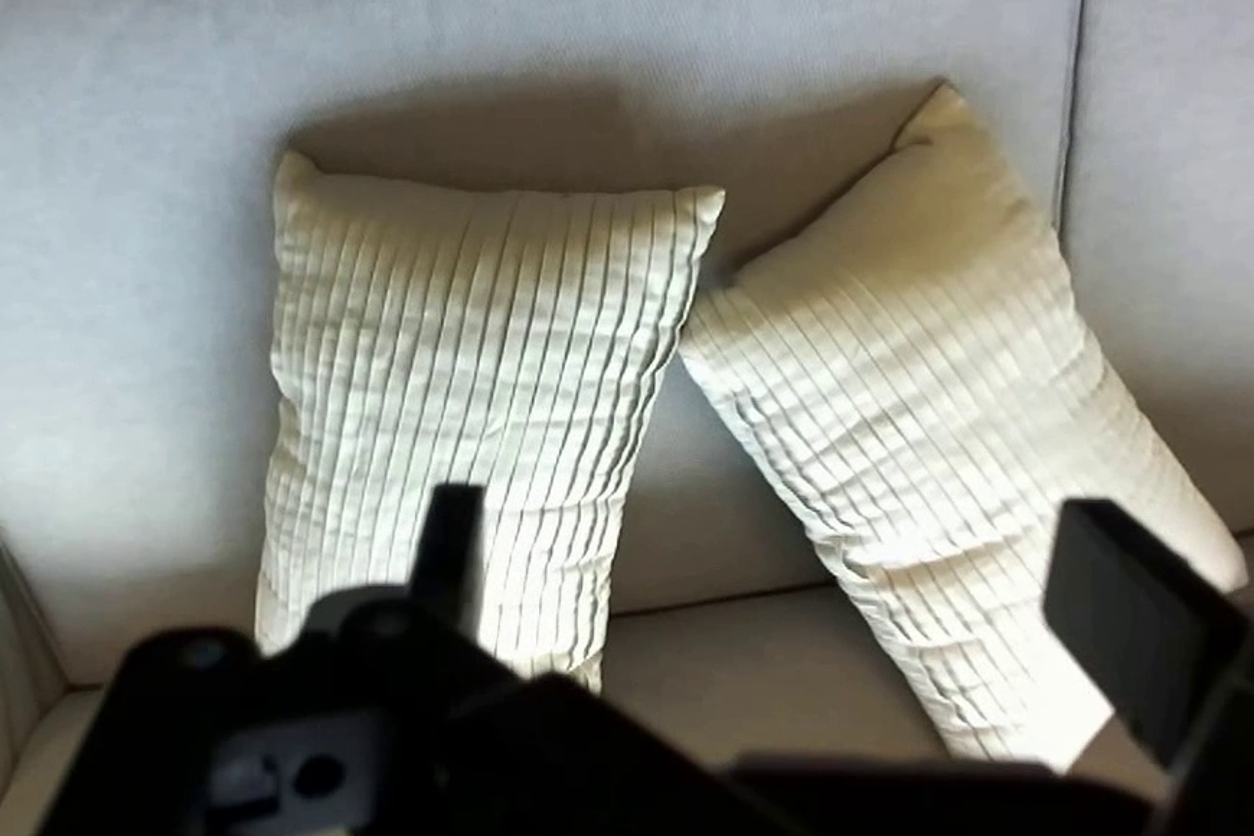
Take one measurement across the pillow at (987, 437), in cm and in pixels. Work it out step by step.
True span ≈ 22.3 cm
Endpoints: (820, 554), (1103, 358)
Span in the image = √((1103 − 820)² + (554 − 358)²) = 344 px
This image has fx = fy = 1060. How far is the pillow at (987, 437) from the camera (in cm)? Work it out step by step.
Depth = focal length × true span / span in the image = 1060 × 22.3 / 344 = 68.7 cm
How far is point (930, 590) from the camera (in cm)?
69.3
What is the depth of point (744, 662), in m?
0.851
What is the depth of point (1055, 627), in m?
0.156
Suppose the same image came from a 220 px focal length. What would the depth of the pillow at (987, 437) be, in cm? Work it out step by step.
Depth = focal length × true span / span in the image = 220 × 22.3 / 344 = 14.3 cm
